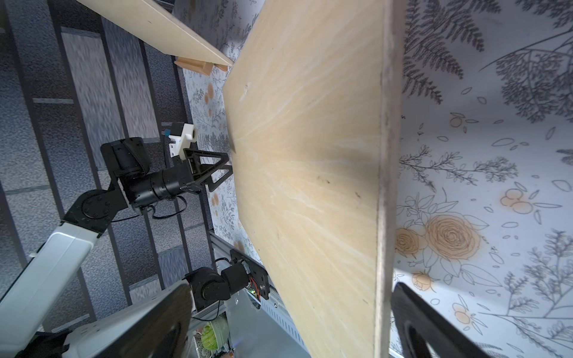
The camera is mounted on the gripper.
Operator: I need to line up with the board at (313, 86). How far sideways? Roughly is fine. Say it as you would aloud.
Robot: Right by twelve millimetres.
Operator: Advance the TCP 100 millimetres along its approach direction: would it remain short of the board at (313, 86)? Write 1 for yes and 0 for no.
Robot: 0
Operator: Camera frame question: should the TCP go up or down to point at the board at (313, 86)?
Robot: Up.
